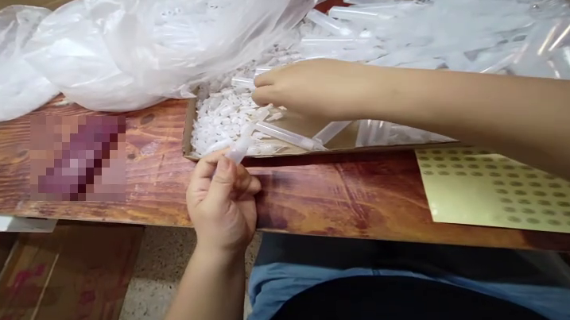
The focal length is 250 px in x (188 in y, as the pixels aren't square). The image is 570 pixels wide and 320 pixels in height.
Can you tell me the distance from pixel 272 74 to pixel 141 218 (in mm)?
271

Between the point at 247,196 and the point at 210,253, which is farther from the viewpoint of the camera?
the point at 247,196

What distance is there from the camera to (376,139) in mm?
288

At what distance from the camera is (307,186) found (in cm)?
29.6

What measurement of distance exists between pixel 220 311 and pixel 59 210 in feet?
0.905

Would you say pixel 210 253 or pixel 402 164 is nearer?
pixel 210 253

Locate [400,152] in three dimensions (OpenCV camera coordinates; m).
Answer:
(0.119, -0.013, 0.305)

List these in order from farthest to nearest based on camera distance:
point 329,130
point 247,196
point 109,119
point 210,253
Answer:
1. point 109,119
2. point 329,130
3. point 247,196
4. point 210,253

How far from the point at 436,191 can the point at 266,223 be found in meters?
0.168

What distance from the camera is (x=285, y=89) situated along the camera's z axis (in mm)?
211

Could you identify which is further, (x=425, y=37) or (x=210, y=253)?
(x=425, y=37)

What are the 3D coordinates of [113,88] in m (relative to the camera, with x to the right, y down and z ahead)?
(-0.240, -0.132, 0.307)

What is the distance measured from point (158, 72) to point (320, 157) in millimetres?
238

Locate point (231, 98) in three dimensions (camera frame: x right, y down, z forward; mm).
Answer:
(-74, -113, 339)

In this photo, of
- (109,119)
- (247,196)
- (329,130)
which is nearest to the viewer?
(247,196)

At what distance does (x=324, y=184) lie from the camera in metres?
0.296

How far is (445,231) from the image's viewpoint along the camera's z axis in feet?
0.894

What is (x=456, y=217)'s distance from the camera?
0.275 meters

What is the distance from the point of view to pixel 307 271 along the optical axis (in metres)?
0.397

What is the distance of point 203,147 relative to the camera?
0.313 meters

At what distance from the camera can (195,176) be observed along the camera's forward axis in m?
0.243

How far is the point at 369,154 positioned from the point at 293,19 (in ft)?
0.846

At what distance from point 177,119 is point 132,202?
16.6 centimetres
